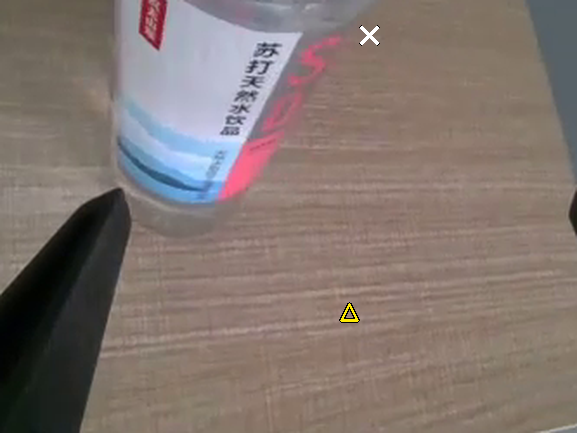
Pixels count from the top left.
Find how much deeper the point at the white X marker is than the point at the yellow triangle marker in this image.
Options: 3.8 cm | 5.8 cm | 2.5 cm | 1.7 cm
5.8 cm
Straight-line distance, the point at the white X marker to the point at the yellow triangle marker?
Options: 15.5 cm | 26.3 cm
15.5 cm
